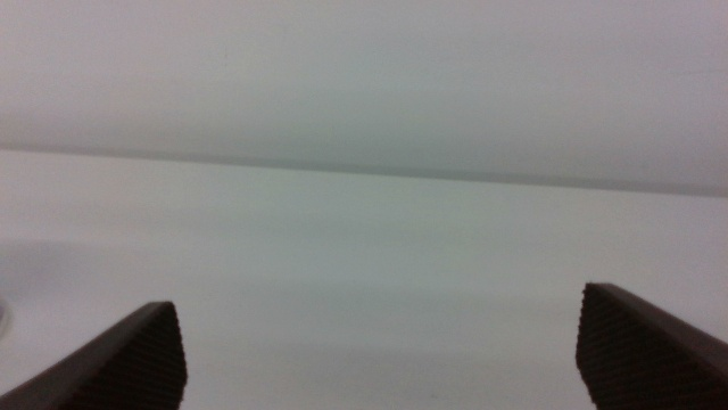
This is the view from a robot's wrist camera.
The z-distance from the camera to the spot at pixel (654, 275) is 49 centimetres.
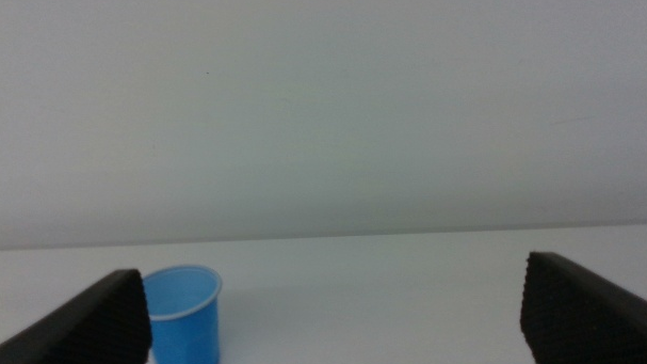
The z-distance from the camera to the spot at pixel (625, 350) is 8 centimetres.
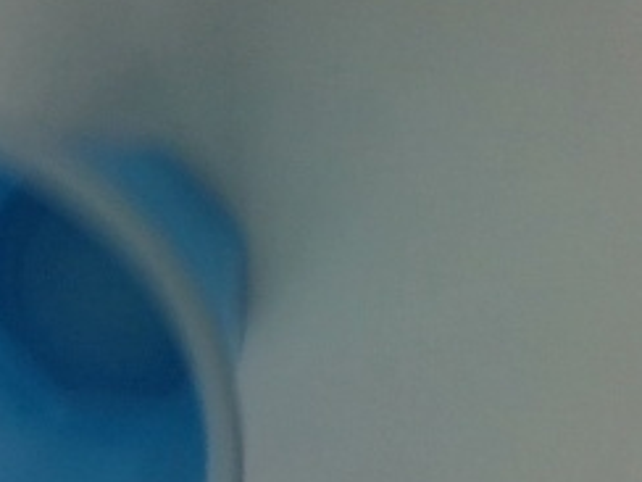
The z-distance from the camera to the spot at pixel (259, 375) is 20 centimetres.
